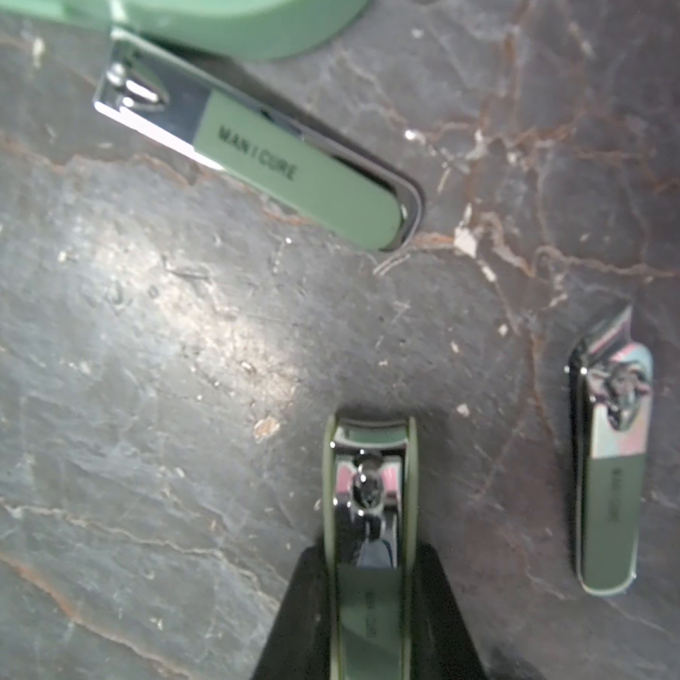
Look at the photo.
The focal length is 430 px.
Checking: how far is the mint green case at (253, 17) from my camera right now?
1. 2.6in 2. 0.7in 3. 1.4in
1
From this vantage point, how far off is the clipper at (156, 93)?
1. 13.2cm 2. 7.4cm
2
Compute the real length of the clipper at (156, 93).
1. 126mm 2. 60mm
2
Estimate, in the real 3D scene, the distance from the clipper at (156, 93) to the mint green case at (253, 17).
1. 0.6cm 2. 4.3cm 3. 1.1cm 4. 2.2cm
4
